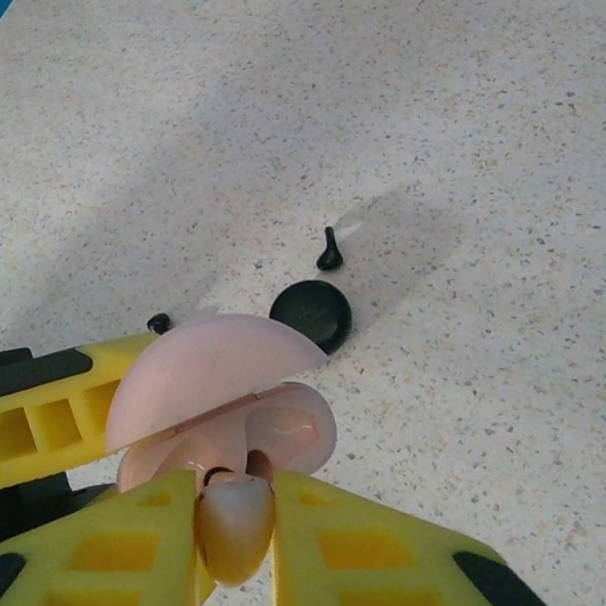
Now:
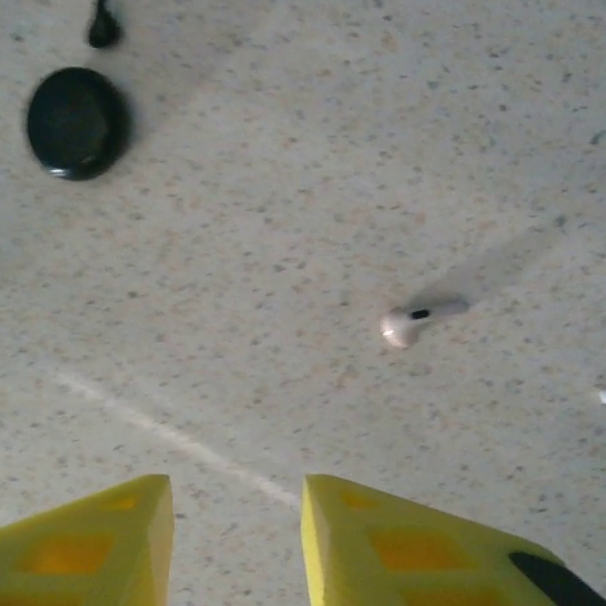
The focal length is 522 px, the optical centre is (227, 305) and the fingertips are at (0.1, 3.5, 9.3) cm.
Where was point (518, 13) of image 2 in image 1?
out of view
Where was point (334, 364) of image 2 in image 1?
[559, 521]
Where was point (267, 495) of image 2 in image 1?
out of view
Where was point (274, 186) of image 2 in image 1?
[476, 365]
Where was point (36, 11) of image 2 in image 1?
[274, 250]
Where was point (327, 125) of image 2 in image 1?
[516, 320]
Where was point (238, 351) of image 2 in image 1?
[458, 508]
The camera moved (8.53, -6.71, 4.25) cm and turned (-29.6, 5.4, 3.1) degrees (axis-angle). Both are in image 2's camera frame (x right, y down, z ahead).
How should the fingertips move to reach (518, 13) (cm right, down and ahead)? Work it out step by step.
Same point in image 1: out of view, so can't triangulate
Depth by eye ≈ 19.3 cm
Right of the camera ≈ 10.9 cm
Down from the camera ≈ -10.9 cm
From the fingertips = (right, down, depth) − fingertips = (10.9, -10.9, 19.3) − (0.1, 3.5, 9.3) = (10.8, -14.4, 10.0) cm
Between the fingers? no
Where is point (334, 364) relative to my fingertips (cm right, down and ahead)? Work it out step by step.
Same point in image 1: (559, 521)
Lens distortion: small
Corrected for the turn = (559, 521) rotated by (29.6, -5.4, -3.1) degrees = (479, 221)
Parallax in x = 479 − 334 = 145 px
Pixels from centre = 479 − 227 = 252 px
Depth = (focal length × move right − pixels from centre × move ahead) ÷ parallax = (522 × 8.53 − 252 × 4.25) ÷ 145 = (4452.66 − 1071) ÷ 145 = 3381.66 ÷ 145 = 23.3 cm
Right of the camera = (x − centre x) × depth ÷ focal length = (334 − 227) × 23.3 ÷ 522 = 4.8 cm
Down from the camera = (y − centre y) × depth ÷ focal length = (364 − 305) × 23.3 ÷ 522 = 2.6 cm
From the fingertips = (right, down, depth) − fingertips = (4.8, 2.6, 23.3) − (0.1, 3.5, 9.3) = (4.7, -0.9, 14.0) cm
Between the fingers? no
